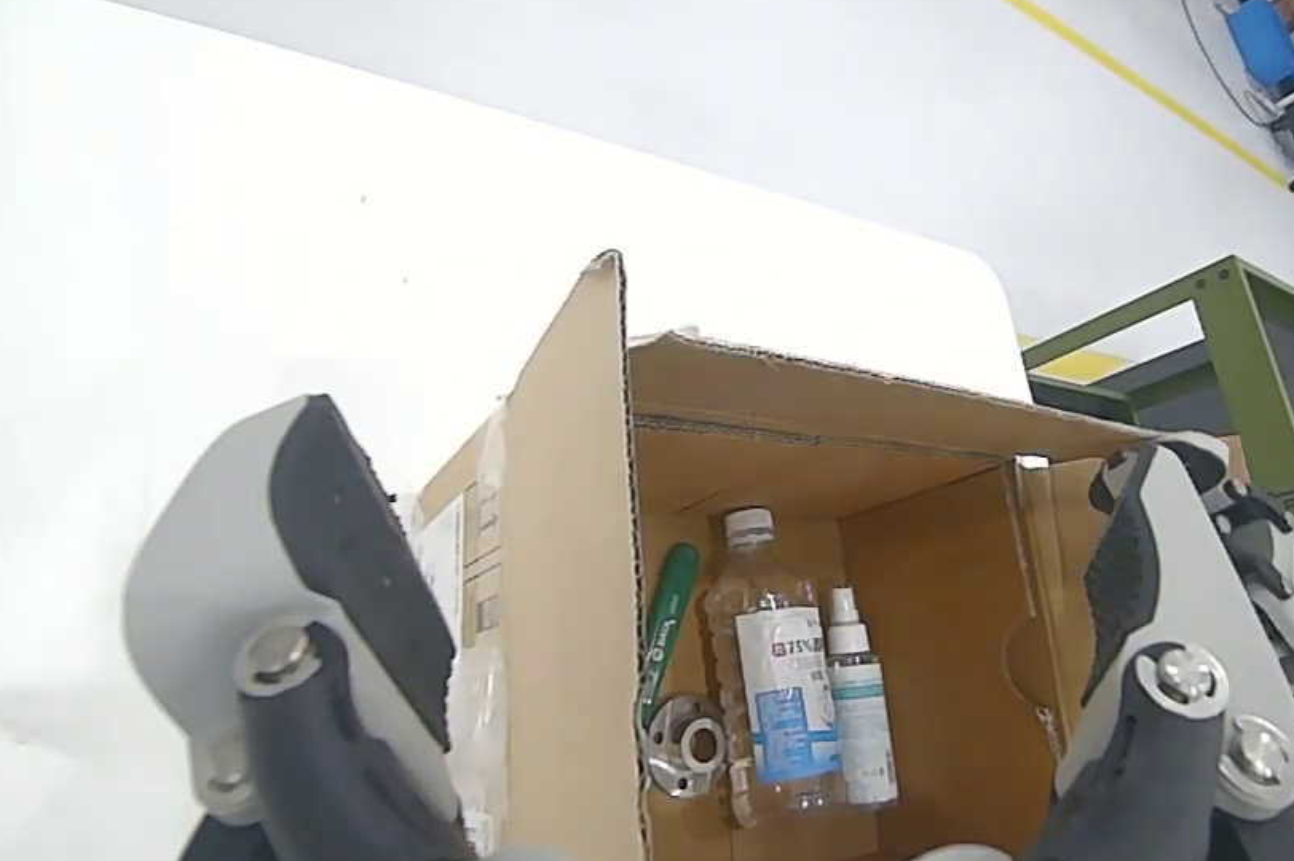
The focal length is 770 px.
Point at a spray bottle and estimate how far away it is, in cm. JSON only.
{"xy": [860, 711], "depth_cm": 47.7}
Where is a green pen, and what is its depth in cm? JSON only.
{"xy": [669, 611], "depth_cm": 45.5}
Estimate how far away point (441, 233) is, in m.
0.453
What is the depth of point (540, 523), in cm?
22.2
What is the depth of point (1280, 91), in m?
4.203
